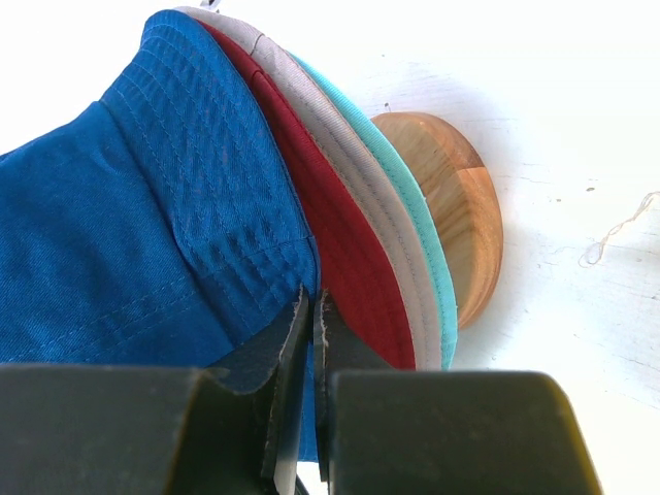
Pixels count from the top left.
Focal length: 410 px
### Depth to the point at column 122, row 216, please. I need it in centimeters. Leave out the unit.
15.1

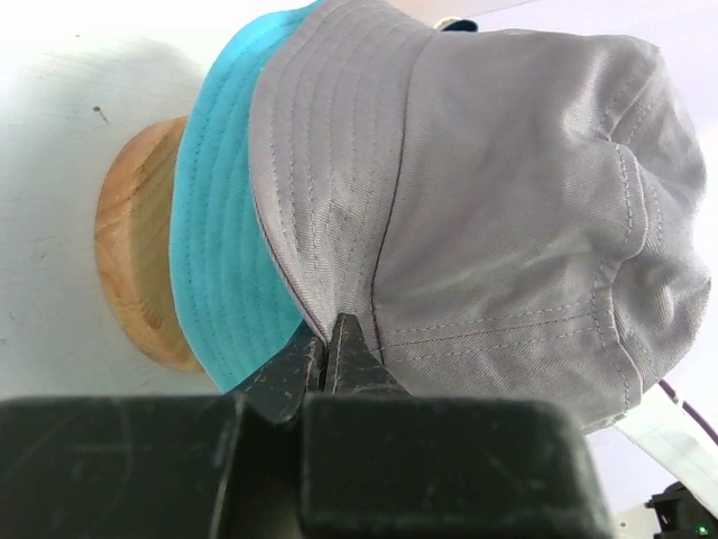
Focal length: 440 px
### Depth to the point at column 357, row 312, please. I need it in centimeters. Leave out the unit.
13.9

